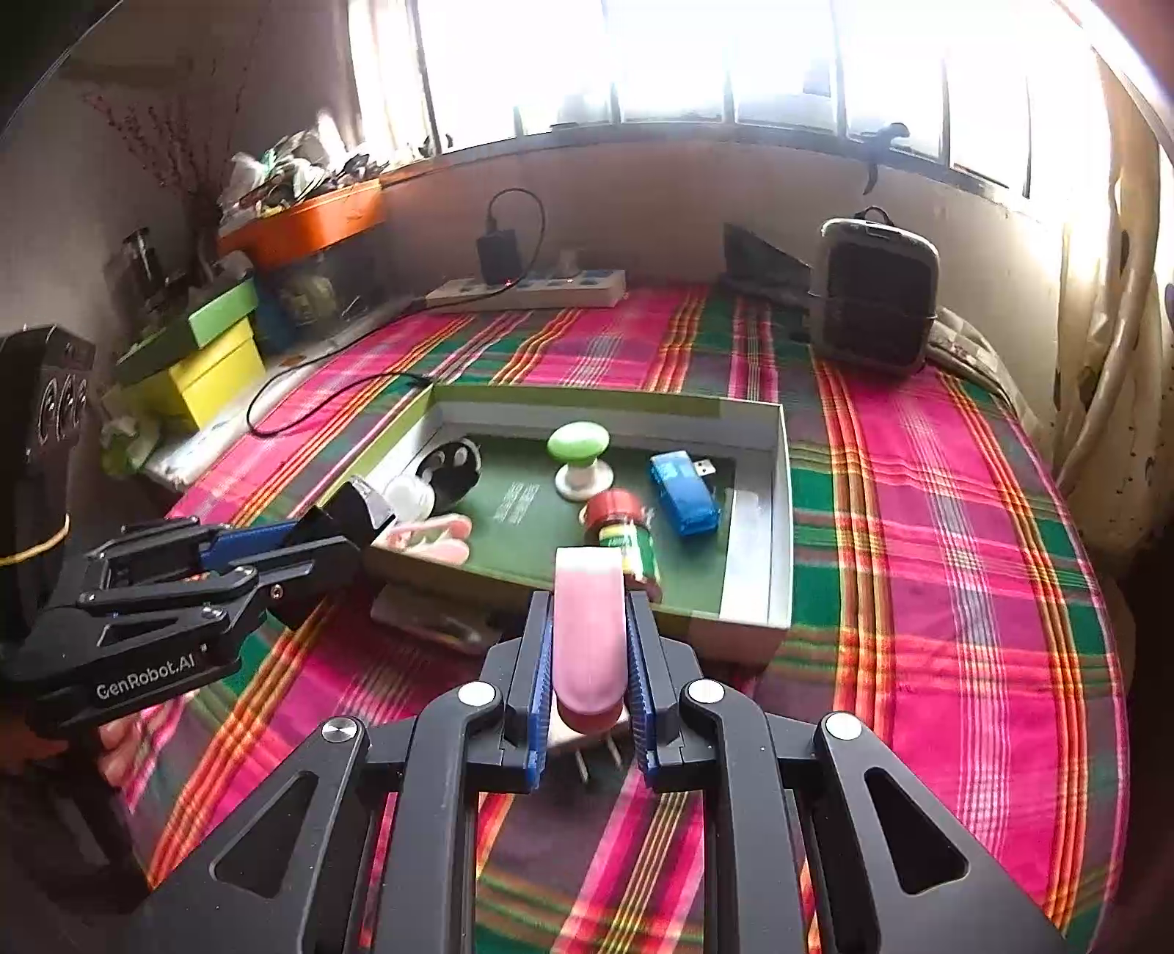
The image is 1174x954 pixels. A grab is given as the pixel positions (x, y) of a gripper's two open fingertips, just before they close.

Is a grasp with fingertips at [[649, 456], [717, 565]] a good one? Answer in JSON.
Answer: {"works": true}

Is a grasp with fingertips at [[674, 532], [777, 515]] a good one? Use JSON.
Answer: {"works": false, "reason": "blocked"}

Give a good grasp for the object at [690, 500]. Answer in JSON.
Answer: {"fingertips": [[642, 512], [718, 495]]}

